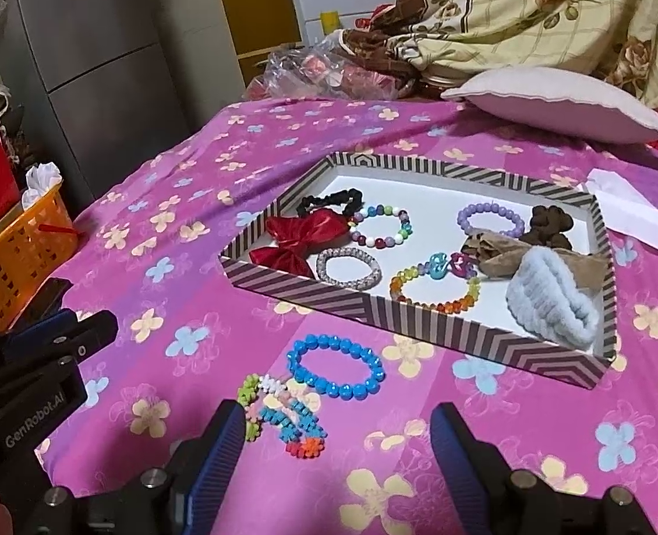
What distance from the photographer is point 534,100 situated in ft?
1.428

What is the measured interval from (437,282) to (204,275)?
0.236m

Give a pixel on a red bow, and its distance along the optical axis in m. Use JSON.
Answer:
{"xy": [301, 240], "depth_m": 0.342}

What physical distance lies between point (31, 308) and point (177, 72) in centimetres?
159.9

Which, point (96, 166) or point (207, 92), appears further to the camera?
point (207, 92)

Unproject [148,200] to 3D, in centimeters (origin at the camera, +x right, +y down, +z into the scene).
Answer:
(-32.1, -12.7, 57.4)

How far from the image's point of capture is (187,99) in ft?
5.344

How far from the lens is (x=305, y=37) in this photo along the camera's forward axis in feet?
3.864

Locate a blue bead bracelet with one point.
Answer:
[336,366]

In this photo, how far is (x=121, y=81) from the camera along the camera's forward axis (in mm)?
1069

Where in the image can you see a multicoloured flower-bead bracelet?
(282, 416)

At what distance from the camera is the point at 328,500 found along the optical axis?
0.578 ft

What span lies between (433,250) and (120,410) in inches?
12.47

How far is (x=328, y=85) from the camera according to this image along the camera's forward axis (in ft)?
3.111

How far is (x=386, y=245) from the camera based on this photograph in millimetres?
339

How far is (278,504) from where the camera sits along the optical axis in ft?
0.585

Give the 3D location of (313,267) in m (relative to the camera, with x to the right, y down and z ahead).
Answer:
(-0.015, 0.000, 0.336)

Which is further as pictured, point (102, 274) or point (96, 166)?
point (96, 166)

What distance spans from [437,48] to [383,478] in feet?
3.108

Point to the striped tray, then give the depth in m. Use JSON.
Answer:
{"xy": [409, 319], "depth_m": 0.240}

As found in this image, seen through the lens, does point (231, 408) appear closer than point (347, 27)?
Yes
